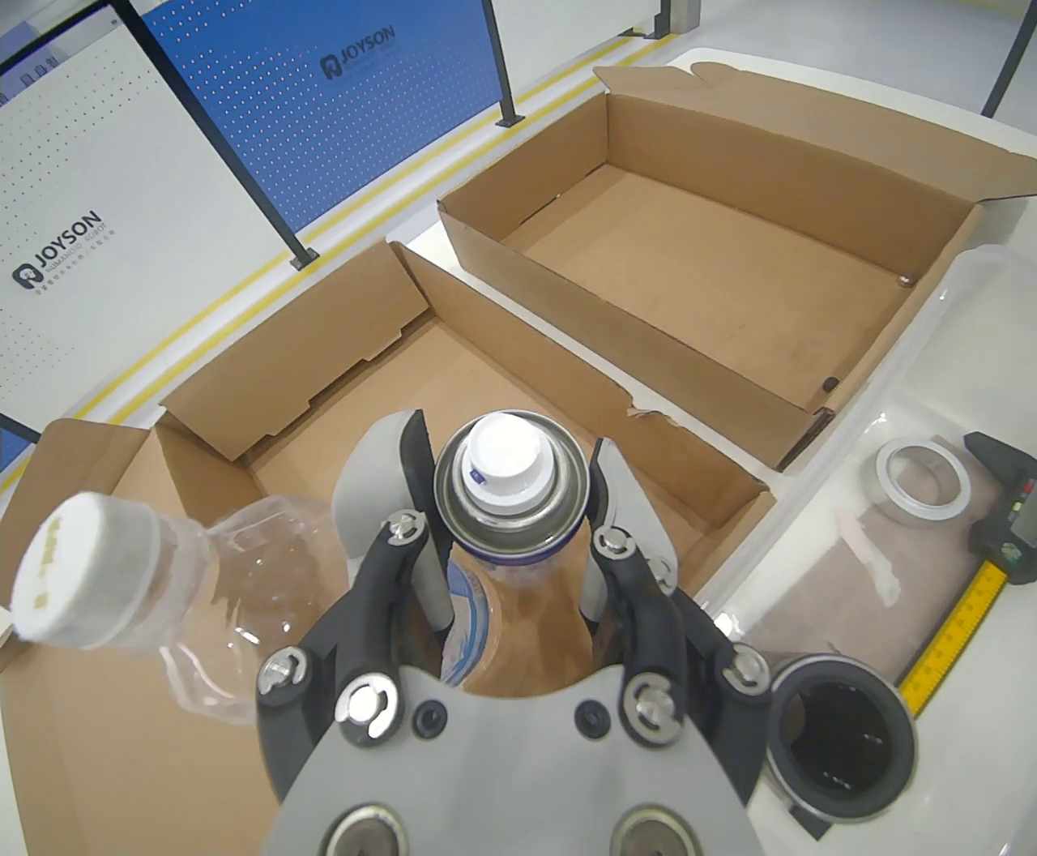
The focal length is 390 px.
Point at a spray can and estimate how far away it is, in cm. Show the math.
Pixel: (509, 518)
Edges: (507, 410), (514, 565)
Apparent size = √((514 - 507)² + (565 - 410)²) = 155 px
Physical size ≈ 4.2 cm
Distance = focal length · physical size / apparent size = 390 · 4.2 / 155 = 10.6 cm
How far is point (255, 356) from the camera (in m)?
0.28
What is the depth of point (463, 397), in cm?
29.5
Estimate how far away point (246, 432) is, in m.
0.29
